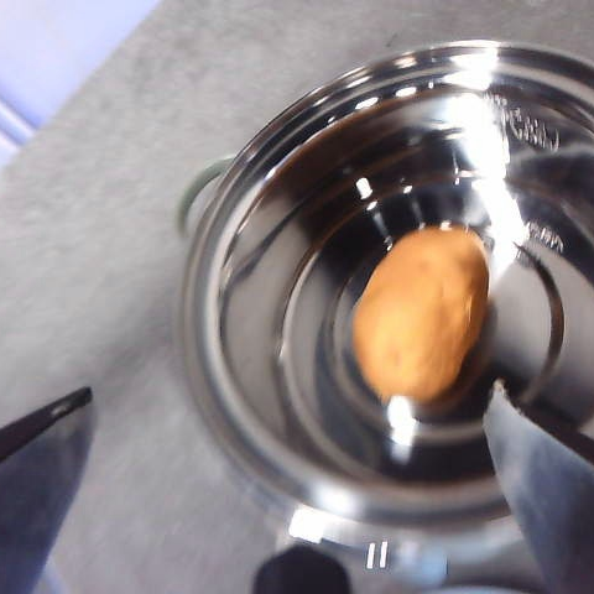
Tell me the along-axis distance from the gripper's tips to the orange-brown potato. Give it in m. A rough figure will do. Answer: 0.13
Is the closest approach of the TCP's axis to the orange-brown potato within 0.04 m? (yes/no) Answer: No.
